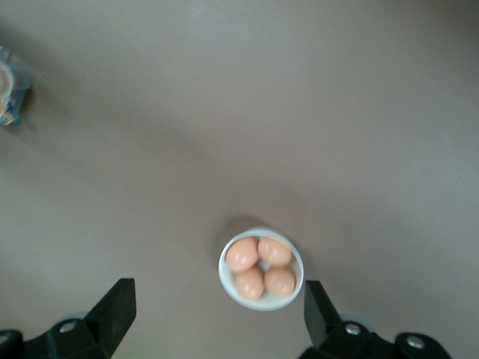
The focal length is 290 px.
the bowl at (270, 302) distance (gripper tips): 29 cm
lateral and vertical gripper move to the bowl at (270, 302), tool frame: right: 6 cm, down: 15 cm
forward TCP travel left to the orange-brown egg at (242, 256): 23 cm
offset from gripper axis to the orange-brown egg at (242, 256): right: 1 cm, down: 7 cm
